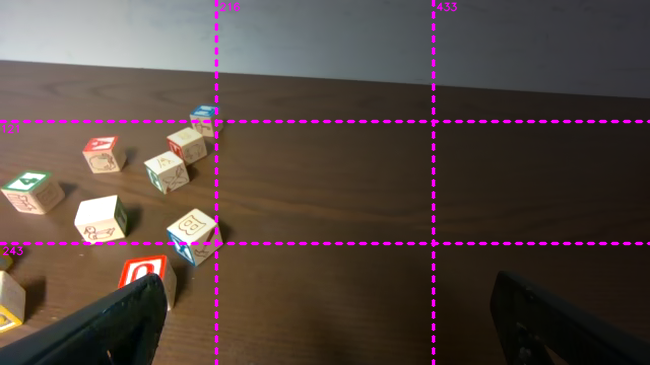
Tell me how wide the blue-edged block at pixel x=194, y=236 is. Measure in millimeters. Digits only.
42
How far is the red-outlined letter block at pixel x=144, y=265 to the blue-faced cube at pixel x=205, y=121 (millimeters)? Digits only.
220
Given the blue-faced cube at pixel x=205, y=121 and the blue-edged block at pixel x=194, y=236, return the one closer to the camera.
blue-edged block
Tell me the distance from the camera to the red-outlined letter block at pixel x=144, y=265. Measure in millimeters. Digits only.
243
